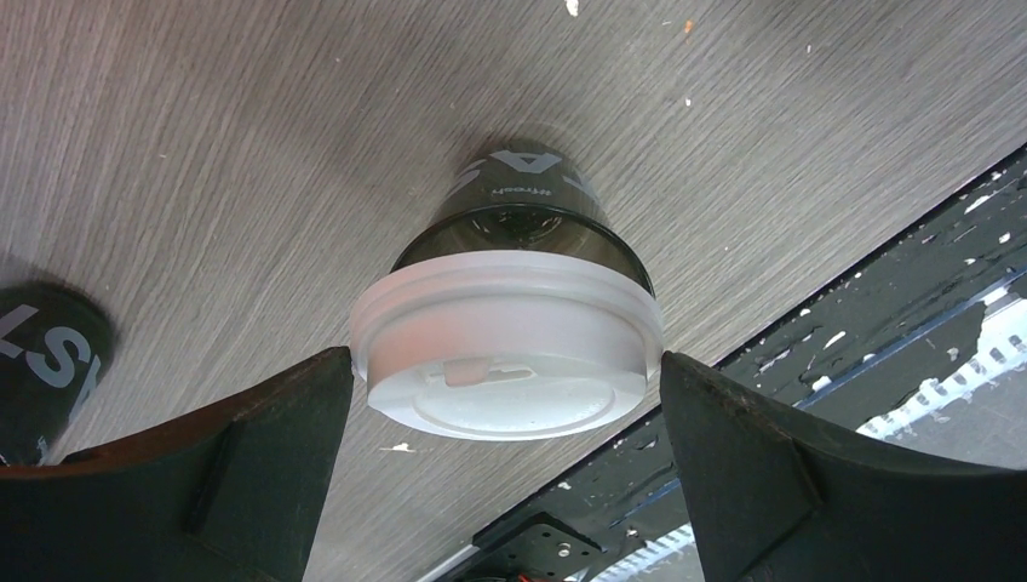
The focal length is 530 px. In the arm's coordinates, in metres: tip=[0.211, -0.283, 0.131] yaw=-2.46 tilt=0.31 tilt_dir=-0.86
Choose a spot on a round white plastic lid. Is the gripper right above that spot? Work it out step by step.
Round white plastic lid: at (508, 338)
Spot straight below the gripper: (504, 357)
Gap right in the image ≈ 0.002 m
Gap up in the image ≈ 0.024 m
Image right, in the arm's axes = (cos(yaw), sin(yaw)) = (cos(-2.46), sin(-2.46)) = (-0.777, -0.630)
Image up, in the arm's axes = (-sin(yaw), cos(yaw)) = (0.630, -0.777)
Move = gap right × image right + gap up × image up = 0.002 × (-0.777, -0.630) + 0.024 × (0.630, -0.777) = (0.014, -0.020) m
Goal = tip + move = (0.211, -0.283) + (0.014, -0.020) = (0.225, -0.303) m
Distance to move = √(0.014² + (-0.020)²) = 0.024 m
Lined up (within 0.02 m)? 0.024 ≥ 0.02, so no
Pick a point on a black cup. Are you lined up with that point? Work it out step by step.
Black cup: at (55, 327)
Spot straight below the gripper: (504, 357)
Gap right in the image ≈ -0.224 m
Gap up in the image ≈ -0.055 m, after correcting for the viewing angle (in raw pixels, the point is above the landing spot)
Image right, in the arm's axes = (cos(yaw), sin(yaw)) = (cos(-2.46), sin(-2.46)) = (-0.777, -0.630)
Image up, in the arm's axes = (-sin(yaw), cos(yaw)) = (0.630, -0.777)
Move = gap right × image right + gap up × image up = -0.224 × (-0.777, -0.630) + (-0.055) × (0.630, -0.777) = (0.139, 0.184) m
Goal = tip + move = (0.211, -0.283) + (0.139, 0.184) = (0.350, -0.099) m
Distance to move = √(0.139² + 0.184²) = 0.231 m
Lined up (within 0.02 m)? 0.231 ≥ 0.02, so no
